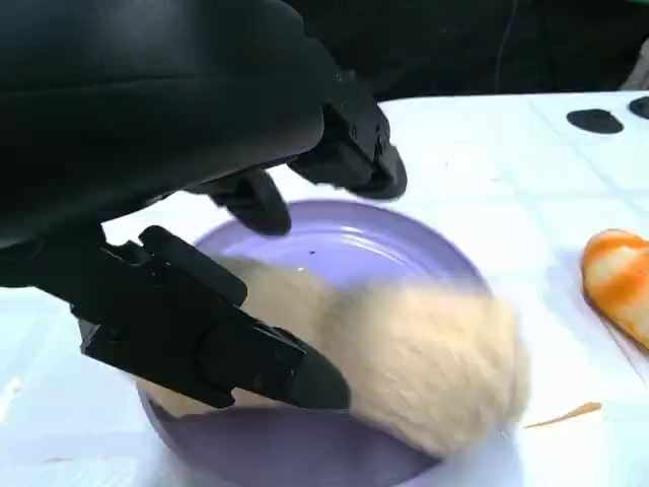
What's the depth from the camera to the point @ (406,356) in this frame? 6.0 in
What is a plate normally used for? Holding or serving food.
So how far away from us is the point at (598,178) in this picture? 13.9 in
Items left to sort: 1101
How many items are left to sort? There are 1101 items left to sort.
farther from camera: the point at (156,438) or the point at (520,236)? the point at (520,236)
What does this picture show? A black robotic hand reaches over a round purple plate holding something beige and soft-looking, on a white surface with an orange and cream object off to the right.
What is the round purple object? It is a plate.
